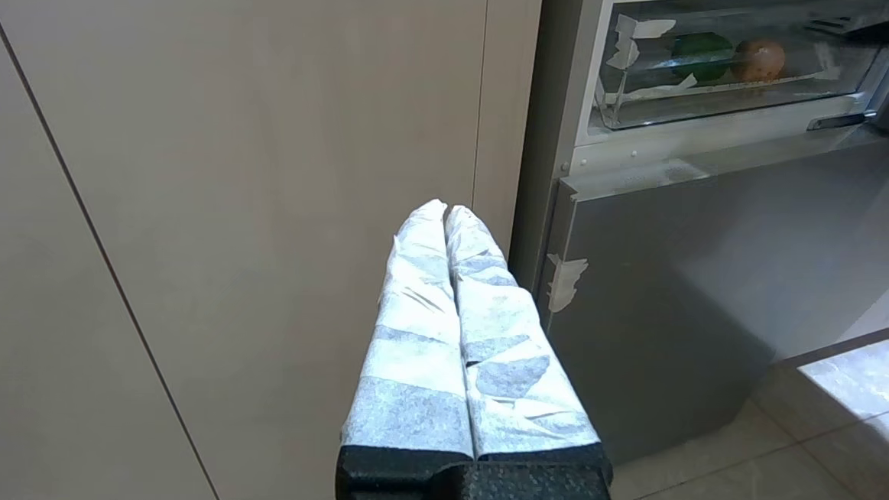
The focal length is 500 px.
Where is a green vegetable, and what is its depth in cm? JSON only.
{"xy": [700, 49], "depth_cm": 65.7}
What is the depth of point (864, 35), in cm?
71.3
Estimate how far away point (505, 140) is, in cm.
66.2
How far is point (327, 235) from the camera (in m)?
0.683
